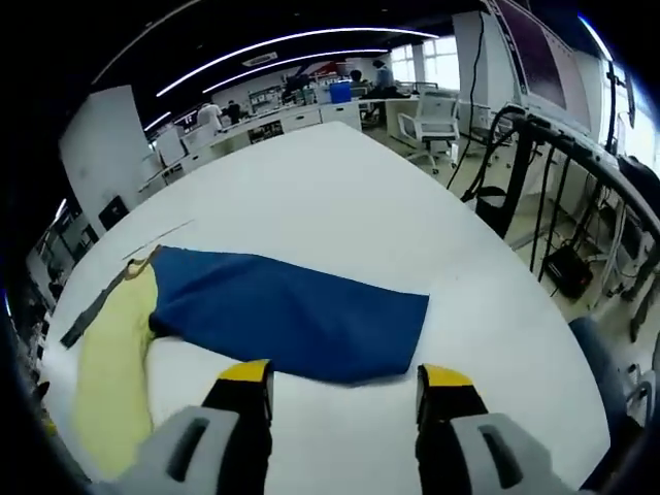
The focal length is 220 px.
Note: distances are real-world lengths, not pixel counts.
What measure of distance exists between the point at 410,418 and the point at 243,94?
669.0 cm

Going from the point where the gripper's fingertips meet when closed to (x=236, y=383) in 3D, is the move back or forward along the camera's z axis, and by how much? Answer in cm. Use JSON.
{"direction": "back", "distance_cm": 5.4}

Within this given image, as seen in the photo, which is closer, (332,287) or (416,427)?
(416,427)

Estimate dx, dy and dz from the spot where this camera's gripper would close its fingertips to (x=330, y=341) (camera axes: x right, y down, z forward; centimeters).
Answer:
(-1.9, 0.5, 3.5)

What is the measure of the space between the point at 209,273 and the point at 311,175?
27.0 centimetres

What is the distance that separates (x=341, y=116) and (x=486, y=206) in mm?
1626

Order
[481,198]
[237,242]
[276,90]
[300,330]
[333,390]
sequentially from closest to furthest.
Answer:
[333,390] < [300,330] < [237,242] < [481,198] < [276,90]

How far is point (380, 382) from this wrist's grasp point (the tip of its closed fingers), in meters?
0.033

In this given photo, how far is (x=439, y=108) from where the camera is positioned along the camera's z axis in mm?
1536

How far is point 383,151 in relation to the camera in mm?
452

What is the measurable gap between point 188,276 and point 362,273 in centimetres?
23.4

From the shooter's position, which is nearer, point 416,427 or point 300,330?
point 416,427

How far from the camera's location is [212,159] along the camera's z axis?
1.757 metres

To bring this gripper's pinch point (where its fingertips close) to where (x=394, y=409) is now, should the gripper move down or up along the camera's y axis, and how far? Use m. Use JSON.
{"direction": "down", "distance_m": 0.042}

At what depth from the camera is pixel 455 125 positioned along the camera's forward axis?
1651 millimetres

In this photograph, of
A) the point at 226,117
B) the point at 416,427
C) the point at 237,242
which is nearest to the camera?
the point at 416,427

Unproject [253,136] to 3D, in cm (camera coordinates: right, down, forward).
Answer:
(-186.6, -272.6, 376.8)

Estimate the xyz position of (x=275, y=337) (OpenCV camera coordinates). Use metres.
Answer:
(-0.056, 0.062, 0.173)

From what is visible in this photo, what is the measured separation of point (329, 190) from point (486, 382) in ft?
1.093

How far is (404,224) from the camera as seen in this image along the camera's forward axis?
9.84 inches

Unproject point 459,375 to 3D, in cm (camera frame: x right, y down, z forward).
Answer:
(5.9, 5.5, 8.6)

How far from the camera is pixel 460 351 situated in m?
0.138

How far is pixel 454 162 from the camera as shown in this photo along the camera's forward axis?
212.0 cm

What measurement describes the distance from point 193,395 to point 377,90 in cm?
274.0

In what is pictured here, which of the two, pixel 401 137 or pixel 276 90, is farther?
pixel 276 90

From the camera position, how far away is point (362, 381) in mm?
139

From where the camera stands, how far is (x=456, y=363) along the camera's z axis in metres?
0.132
